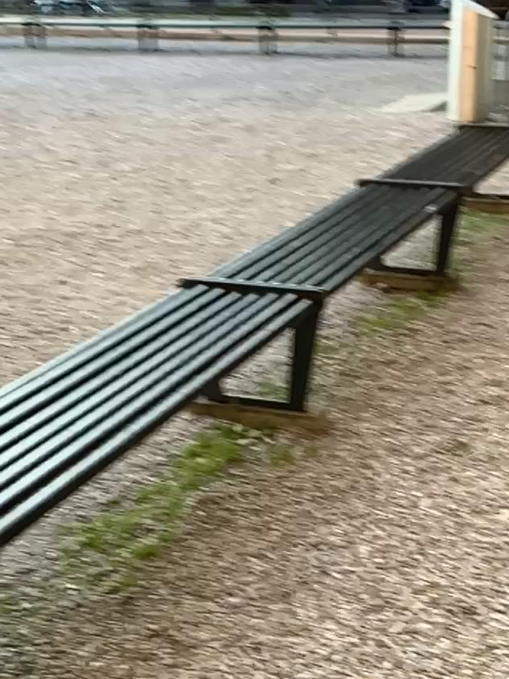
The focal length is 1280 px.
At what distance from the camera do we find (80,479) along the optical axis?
402cm

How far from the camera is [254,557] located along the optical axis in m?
3.48

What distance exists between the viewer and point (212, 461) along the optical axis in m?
4.14

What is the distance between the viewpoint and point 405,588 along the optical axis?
10.8 ft

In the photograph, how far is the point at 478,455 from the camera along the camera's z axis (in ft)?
13.6
